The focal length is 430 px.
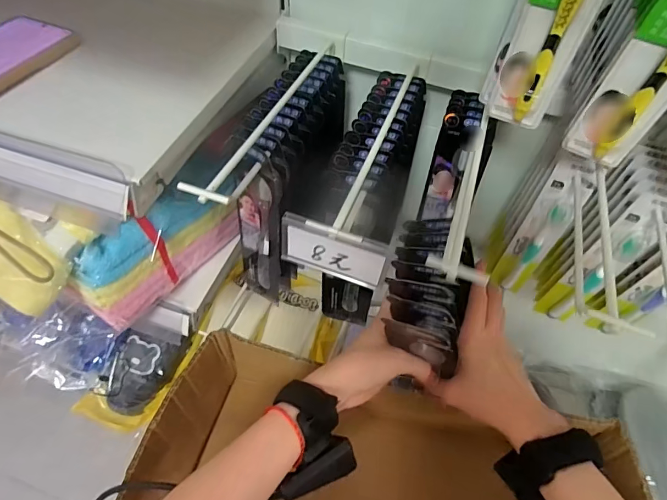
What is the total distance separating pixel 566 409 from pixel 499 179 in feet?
1.739

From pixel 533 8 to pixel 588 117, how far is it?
89 mm

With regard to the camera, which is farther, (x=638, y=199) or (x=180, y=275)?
(x=180, y=275)

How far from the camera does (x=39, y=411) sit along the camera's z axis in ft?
3.787

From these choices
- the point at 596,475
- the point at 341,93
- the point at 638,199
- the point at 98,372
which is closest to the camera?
the point at 596,475

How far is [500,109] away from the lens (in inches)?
13.93

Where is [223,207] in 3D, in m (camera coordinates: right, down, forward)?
(-0.140, -0.054, 0.545)

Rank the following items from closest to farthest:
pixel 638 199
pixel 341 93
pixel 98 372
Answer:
pixel 638 199, pixel 341 93, pixel 98 372

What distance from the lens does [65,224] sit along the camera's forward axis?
40.9cm

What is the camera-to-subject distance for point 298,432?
0.327 metres

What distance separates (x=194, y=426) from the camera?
440 mm

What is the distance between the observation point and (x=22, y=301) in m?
0.404

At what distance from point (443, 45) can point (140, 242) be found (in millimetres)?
388

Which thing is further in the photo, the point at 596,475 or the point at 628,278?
the point at 628,278

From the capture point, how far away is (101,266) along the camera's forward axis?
0.423 m

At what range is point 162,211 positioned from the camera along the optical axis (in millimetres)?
465

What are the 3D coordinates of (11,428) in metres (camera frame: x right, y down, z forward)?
(-0.849, 0.470, 1.127)

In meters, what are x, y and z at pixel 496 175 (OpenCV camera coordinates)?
(0.241, -0.111, 0.632)

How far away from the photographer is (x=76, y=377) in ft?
2.755

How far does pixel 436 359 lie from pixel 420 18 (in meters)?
0.360

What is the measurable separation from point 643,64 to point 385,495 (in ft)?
1.377

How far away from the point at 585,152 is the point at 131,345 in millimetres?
808

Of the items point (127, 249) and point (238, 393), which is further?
point (238, 393)
